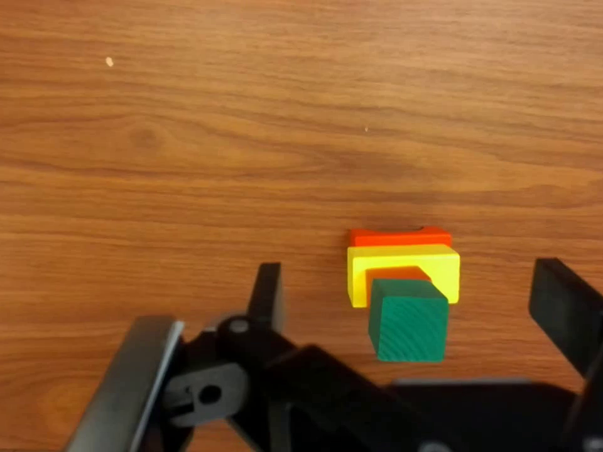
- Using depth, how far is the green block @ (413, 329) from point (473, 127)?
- 16.7 centimeters.
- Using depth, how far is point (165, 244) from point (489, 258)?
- 23.4 centimeters.
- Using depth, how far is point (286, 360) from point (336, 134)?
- 24.2 centimeters.
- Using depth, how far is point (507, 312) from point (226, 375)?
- 28.4 centimeters.
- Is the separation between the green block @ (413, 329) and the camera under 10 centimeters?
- No.
